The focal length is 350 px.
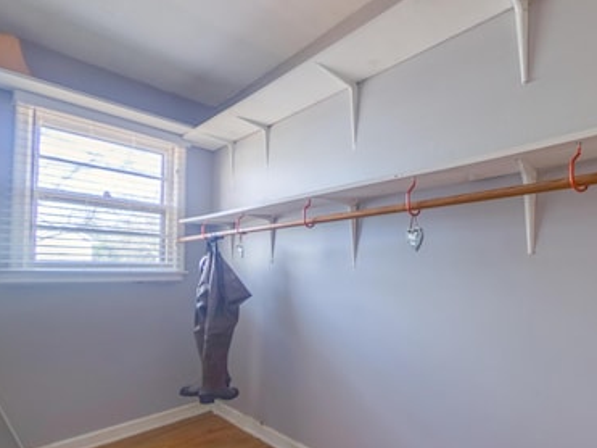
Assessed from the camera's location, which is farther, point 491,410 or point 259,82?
point 259,82

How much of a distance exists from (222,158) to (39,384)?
2134 millimetres

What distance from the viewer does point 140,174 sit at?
2.72 m

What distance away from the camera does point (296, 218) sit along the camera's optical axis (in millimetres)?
2429

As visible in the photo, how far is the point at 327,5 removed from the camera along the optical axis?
2.12 meters

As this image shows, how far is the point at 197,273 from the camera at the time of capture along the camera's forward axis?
2.99m

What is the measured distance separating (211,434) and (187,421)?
1.02 ft

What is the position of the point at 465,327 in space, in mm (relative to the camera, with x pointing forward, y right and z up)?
(1612, 746, -479)

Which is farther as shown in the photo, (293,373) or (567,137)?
(293,373)

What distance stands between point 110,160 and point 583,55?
2.69 meters

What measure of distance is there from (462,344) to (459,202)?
682mm

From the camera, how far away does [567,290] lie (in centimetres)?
139

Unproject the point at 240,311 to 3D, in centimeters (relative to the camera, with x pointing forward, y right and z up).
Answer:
(279, -48, -73)

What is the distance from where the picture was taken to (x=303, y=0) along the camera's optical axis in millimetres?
2070

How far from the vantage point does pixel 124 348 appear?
2.47m

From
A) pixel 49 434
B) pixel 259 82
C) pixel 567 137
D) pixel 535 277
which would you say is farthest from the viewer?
pixel 259 82

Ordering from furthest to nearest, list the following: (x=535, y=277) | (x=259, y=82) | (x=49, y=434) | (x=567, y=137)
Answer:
(x=259, y=82)
(x=49, y=434)
(x=535, y=277)
(x=567, y=137)

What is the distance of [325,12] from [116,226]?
1980mm

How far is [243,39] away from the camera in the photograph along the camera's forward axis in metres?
2.37

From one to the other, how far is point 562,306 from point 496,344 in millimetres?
285

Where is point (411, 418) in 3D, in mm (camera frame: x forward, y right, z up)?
(1735, 557, -983)

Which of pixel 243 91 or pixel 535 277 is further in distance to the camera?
pixel 243 91

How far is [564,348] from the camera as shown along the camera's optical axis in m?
1.37
